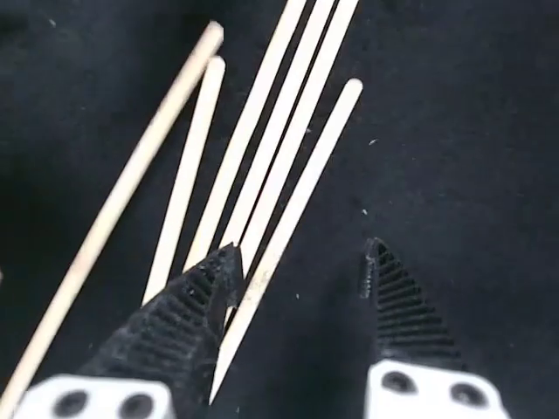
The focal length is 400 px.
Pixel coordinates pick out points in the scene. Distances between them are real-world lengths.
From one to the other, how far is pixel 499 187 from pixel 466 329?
0.053m

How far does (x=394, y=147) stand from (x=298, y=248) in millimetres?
49

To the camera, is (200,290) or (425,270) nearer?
(200,290)

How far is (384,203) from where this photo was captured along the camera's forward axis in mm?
140

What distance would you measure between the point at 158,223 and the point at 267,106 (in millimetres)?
55

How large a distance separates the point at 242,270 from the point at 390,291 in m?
0.051

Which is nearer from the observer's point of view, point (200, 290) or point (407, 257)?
point (200, 290)

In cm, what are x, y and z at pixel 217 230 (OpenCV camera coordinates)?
(-2.0, 0.9, 13.9)

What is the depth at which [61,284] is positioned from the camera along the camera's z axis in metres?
0.137

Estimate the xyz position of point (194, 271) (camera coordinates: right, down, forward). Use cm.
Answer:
(-2.3, 1.9, 11.2)

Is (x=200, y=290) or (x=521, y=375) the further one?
(x=521, y=375)

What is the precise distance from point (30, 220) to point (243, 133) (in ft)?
0.258

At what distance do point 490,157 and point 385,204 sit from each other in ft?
0.134

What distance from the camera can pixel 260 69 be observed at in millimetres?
133

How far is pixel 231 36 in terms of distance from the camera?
13.5cm

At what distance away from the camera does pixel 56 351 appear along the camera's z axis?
0.138 metres

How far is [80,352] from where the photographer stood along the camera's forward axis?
5.46 inches

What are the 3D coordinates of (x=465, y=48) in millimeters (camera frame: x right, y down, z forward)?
(67, -54, 139)

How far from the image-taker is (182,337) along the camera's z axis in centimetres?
9.1

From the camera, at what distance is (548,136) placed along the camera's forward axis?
0.142 m

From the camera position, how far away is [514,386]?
146mm
